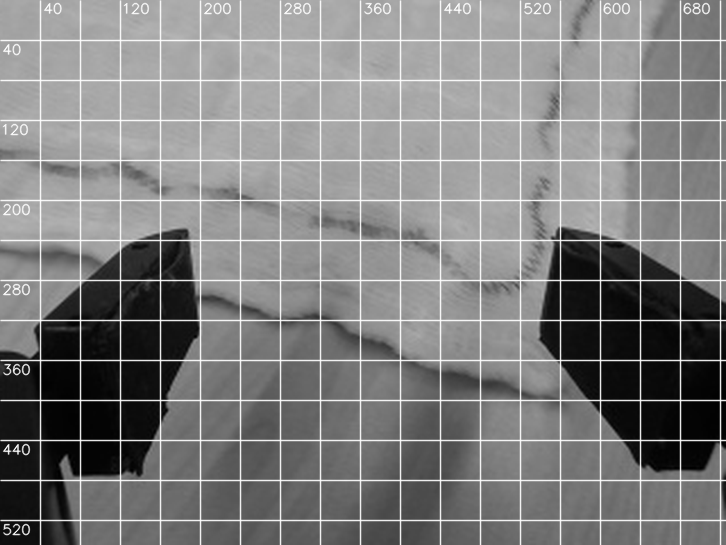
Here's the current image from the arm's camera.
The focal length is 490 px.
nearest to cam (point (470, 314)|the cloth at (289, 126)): Point (470, 314)
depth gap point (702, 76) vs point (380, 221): 3.9 cm
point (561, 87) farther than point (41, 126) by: 2.6 cm
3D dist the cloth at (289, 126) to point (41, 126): 8.0 cm
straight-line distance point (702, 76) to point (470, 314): 13.7 cm
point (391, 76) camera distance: 17.6 cm
